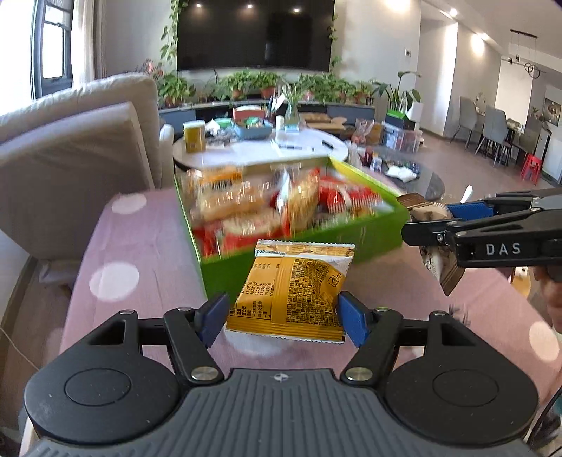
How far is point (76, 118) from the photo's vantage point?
383 millimetres

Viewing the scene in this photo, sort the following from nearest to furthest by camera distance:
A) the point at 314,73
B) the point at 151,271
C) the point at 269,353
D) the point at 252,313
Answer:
the point at 252,313 → the point at 269,353 → the point at 151,271 → the point at 314,73

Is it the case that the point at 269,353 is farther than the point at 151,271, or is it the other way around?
the point at 151,271

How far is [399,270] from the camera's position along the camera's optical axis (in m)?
0.32

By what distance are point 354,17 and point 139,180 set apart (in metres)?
3.08

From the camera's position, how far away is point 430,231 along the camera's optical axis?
164mm

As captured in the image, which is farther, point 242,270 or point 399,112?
point 399,112

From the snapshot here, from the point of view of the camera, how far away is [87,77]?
4.608ft

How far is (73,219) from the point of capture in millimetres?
554

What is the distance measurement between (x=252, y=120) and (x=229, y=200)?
1029 mm

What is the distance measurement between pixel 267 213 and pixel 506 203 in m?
0.25

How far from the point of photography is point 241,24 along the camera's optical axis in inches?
74.50

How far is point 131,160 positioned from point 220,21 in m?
2.27

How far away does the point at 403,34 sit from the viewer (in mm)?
2419

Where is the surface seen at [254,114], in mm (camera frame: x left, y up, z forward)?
(141, 625, 1253)

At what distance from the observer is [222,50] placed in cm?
200.1

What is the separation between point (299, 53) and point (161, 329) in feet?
9.50

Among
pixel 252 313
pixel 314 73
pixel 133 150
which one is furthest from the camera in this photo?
pixel 314 73

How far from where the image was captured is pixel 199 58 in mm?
1973

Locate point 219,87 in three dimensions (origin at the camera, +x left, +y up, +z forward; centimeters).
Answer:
(58.6, 140.8, 217.0)

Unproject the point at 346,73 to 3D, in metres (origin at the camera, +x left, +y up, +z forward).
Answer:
(-0.745, 1.846, 2.542)

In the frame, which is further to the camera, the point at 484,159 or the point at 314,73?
the point at 484,159

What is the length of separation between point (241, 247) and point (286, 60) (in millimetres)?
2688
